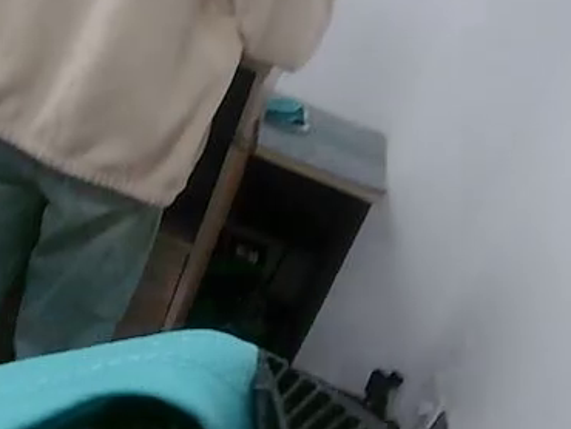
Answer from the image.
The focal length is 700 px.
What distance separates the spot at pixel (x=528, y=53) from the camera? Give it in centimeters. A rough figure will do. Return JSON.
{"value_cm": 146}
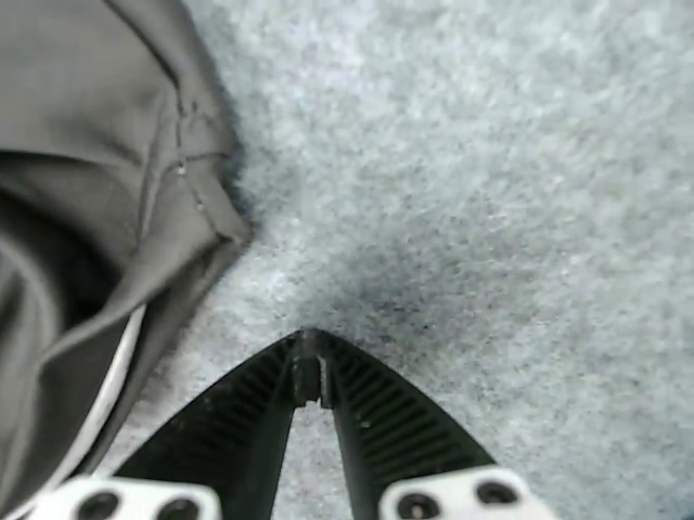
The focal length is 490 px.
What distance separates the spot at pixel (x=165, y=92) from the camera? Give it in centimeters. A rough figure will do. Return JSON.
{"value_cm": 8}
